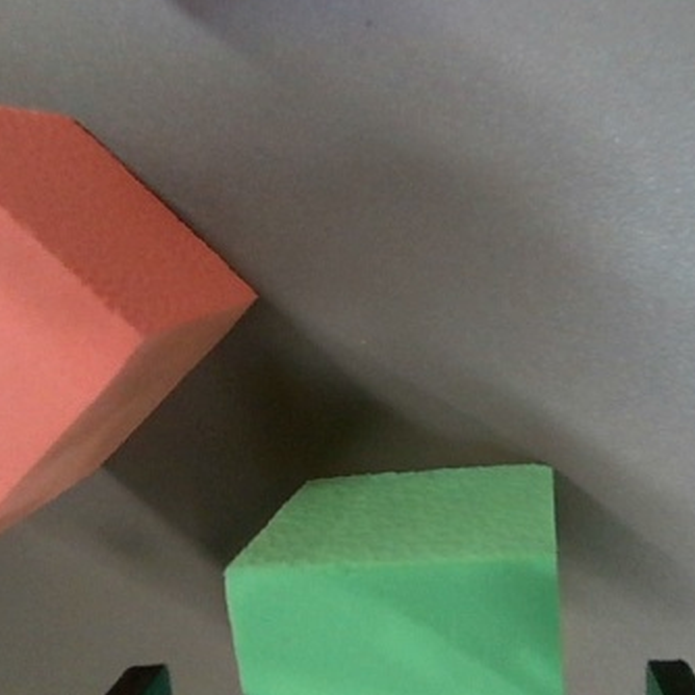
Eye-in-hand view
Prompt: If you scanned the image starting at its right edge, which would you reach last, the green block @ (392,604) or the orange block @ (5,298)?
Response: the orange block

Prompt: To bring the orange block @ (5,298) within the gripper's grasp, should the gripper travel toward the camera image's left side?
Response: yes

